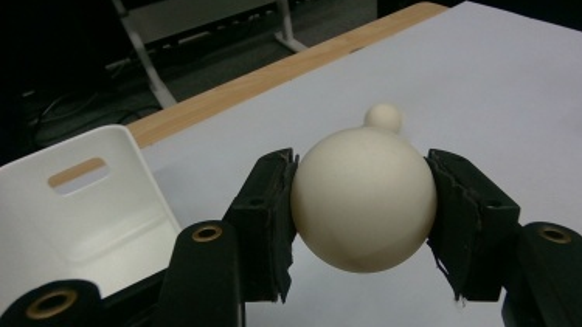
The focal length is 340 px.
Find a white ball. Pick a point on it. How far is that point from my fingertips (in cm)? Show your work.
Where the fingertips would meet: pixel (359, 185), depth ≈ 11.2 cm
White ball: pixel (363, 192), depth ≈ 8.2 cm
Forward = object depth - fingertip depth = 8.2 - 11.2 = -3.0 cm
Right of the fingertips ≈ -0.2 cm
Down from the fingertips ≈ 0.0 cm
Distance = √(forward² + right² + down²) = √((-3.0)² + (-0.2)² + 0.0²) = 3.0 cm
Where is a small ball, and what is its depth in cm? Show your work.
Position in the image: (382, 115)
Opposite edges: (367, 112), (400, 120)
Size in pixels = √((400 - 367)² + (120 - 112)²) = 34 px
True size ≈ 3.5 cm
Distance from the camera = focal length × true size / size in pixels = 340 × 3.5 / 34 = 35.0 cm
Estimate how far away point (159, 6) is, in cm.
150.4
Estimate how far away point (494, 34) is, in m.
0.527
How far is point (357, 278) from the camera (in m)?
0.257
